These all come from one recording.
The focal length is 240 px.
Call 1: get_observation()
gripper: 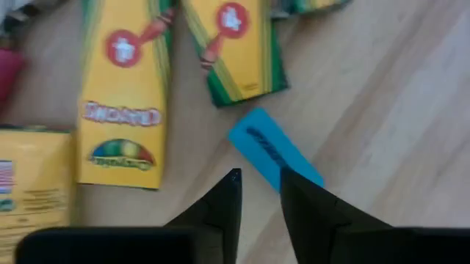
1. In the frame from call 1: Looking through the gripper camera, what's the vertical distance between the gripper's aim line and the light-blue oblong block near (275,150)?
Up by 0.6 centimetres.
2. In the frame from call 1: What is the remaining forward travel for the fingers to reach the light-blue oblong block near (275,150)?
1.6 centimetres.
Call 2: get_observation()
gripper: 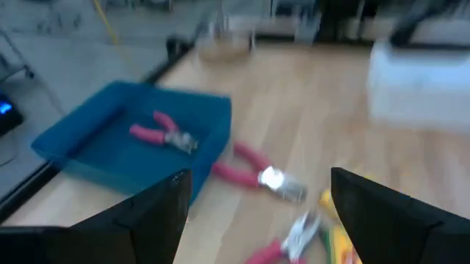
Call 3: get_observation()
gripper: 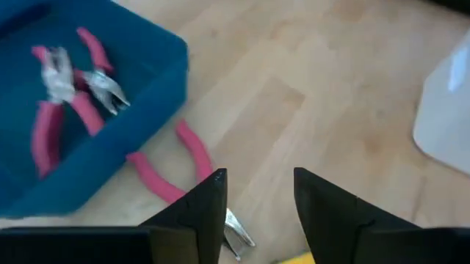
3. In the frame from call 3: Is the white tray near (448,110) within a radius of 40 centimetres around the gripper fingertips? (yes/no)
Yes.
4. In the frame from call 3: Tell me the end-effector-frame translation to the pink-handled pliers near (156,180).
Left by 8.1 centimetres; down by 5.5 centimetres; forward by 8.7 centimetres.
